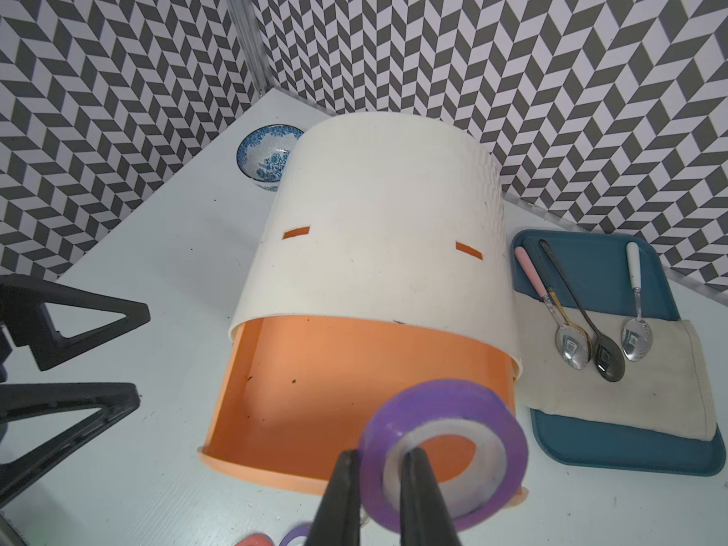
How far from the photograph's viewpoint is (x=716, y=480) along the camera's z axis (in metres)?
0.355

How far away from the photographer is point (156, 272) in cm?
45.9

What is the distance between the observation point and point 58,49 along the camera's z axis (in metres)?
0.414

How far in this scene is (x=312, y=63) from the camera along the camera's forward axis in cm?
56.6

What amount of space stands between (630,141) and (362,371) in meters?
0.434

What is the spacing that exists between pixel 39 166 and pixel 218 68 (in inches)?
13.58

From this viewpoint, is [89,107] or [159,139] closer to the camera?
[89,107]

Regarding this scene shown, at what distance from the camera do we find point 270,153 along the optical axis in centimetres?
54.3

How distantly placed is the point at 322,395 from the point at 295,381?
2.3cm

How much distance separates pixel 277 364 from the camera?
22.9 cm

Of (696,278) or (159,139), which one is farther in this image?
(159,139)

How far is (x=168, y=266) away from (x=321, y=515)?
49.7 centimetres

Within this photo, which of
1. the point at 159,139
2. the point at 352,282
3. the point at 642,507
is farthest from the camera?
the point at 159,139

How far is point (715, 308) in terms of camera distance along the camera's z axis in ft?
1.501

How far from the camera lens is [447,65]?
0.441 metres

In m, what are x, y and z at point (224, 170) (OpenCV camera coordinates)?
(-0.252, -0.171, 0.550)

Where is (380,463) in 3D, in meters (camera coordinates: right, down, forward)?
(0.005, 0.051, 0.086)

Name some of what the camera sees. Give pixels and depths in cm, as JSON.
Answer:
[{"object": "open orange drawer", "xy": [329, 401], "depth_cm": 21.8}]
